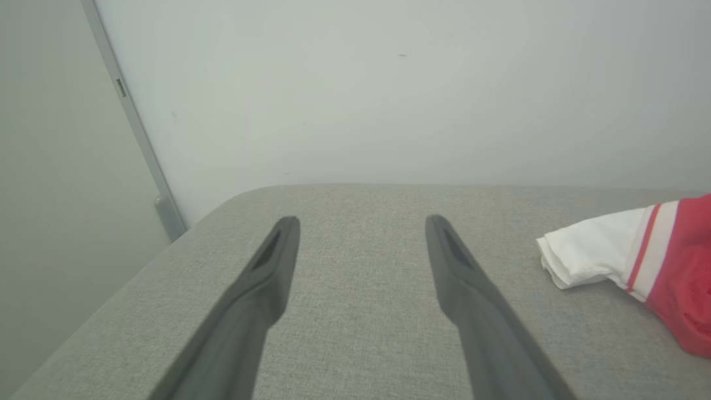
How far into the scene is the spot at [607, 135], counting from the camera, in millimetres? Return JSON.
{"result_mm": 534}
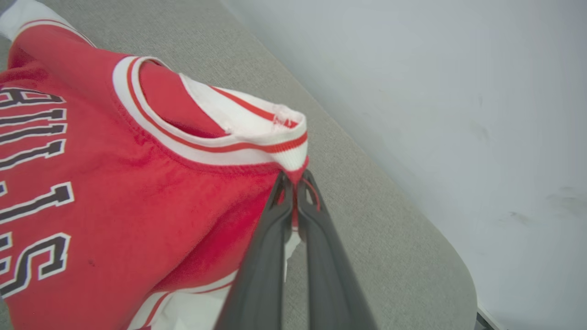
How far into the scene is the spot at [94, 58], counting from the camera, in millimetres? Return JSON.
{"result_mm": 145}
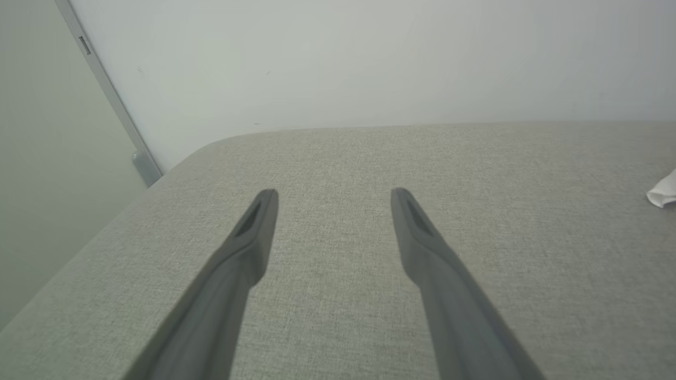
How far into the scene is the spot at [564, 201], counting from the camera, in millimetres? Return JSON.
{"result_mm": 223}
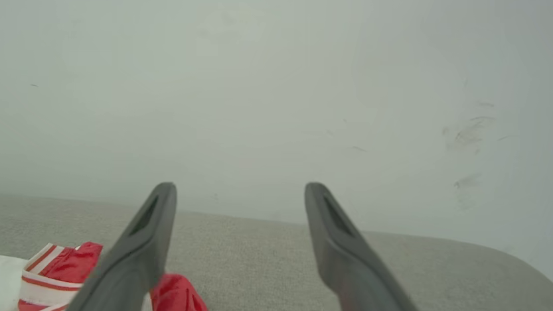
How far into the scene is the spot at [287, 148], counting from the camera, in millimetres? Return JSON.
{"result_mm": 642}
